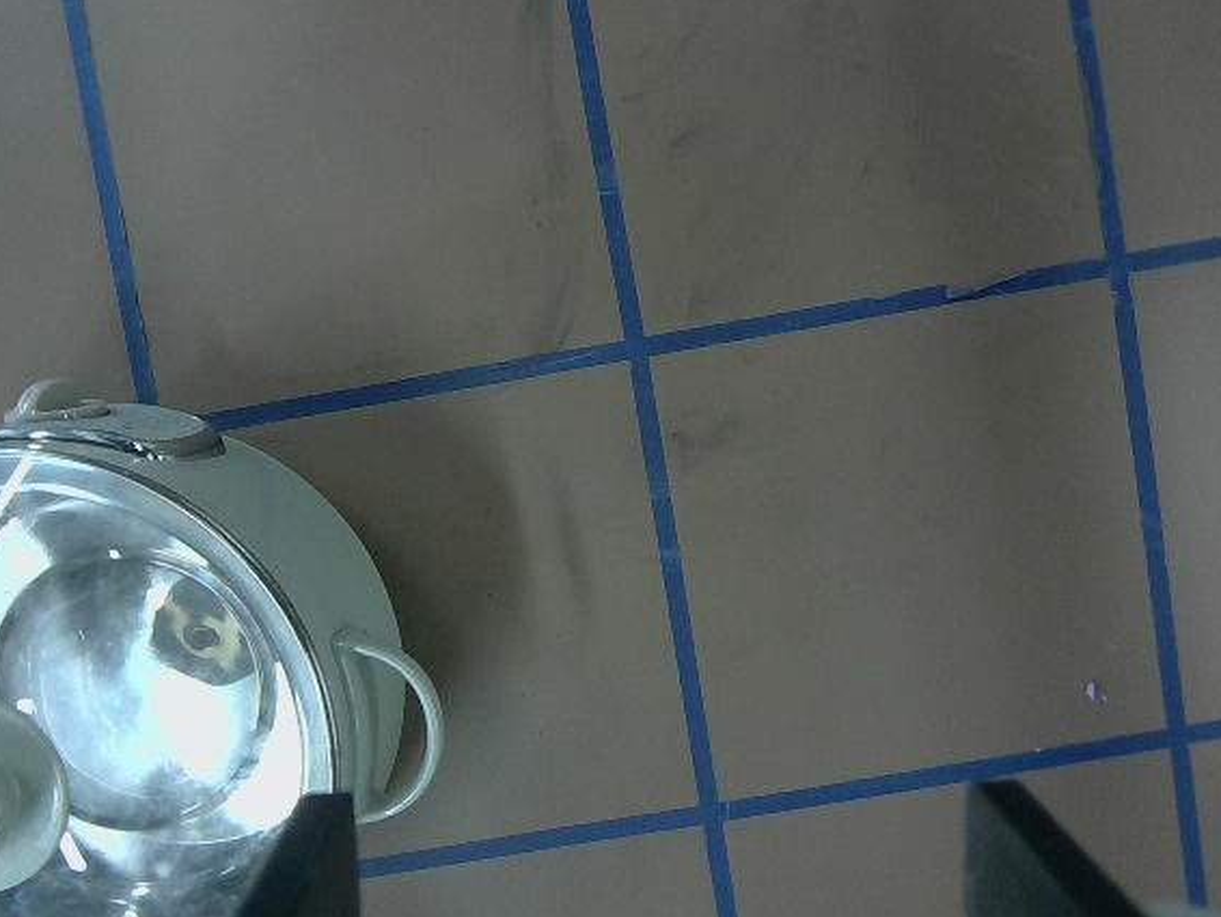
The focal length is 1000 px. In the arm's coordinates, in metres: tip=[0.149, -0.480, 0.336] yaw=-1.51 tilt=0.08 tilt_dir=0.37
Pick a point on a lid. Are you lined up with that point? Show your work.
Lid: at (59, 590)
Where the gripper would land: (623, 544)
Offset right in the image ≈ -0.223 m
Offset up in the image ≈ -0.001 m
Image right, in the arm's axes = (cos(yaw), sin(yaw)) = (cos(-1.51), sin(-1.51)) = (0.061, -0.998)
Image up, in the arm's axes = (-sin(yaw), cos(yaw)) = (0.998, 0.061)
Move = offset right × image right + offset up × image up = -0.223 × (0.061, -0.998) + (-0.001) × (0.998, 0.061) = (-0.015, 0.222) m
New position = tip + move = (0.149, -0.480) + (-0.015, 0.222) = (0.134, -0.258) m
Length of the move = √((-0.015)² + 0.222²) = 0.223 m
Lined up (within 0.02 m)? 0.223 ≥ 0.02, so no
